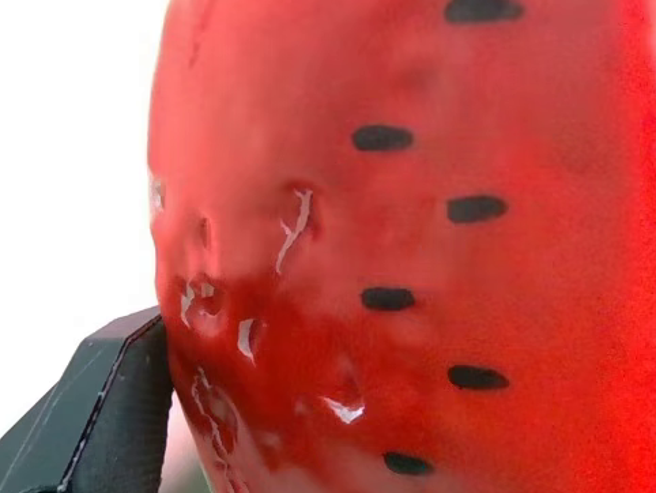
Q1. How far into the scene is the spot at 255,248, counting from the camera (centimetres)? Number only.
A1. 7.0

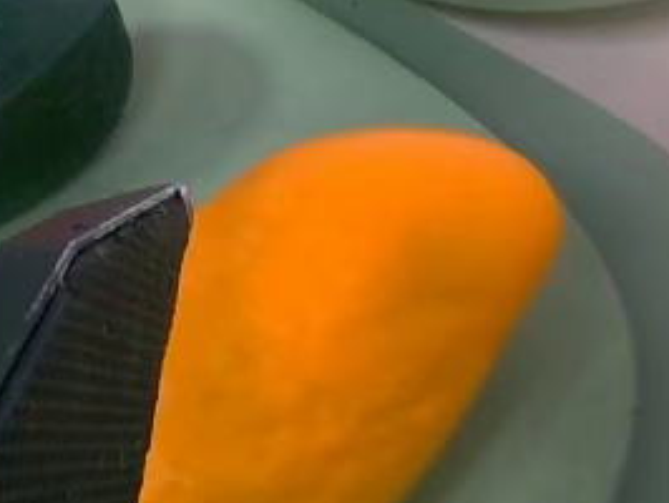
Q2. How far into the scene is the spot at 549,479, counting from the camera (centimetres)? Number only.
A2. 17.9

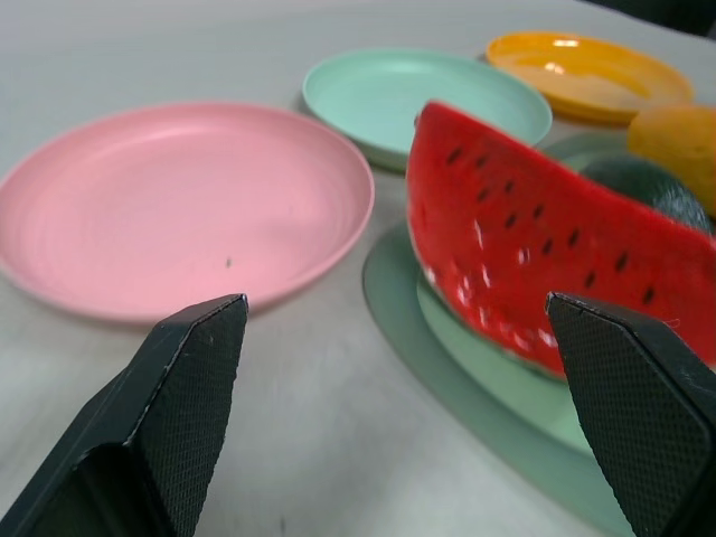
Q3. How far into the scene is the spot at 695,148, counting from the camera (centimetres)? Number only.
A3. 26.2

